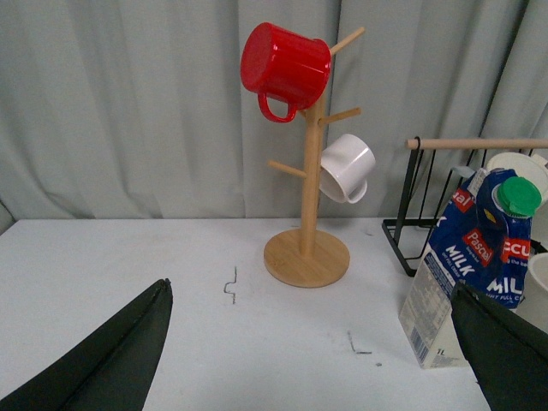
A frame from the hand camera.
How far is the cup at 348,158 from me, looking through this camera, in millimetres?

It's roughly 436 mm from the lens.

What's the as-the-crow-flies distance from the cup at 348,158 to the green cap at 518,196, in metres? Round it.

They're about 0.21 m apart.

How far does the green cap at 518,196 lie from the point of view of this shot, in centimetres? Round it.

26 cm or so.

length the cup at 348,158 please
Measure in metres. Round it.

I make the cup at 348,158 about 0.09 m.

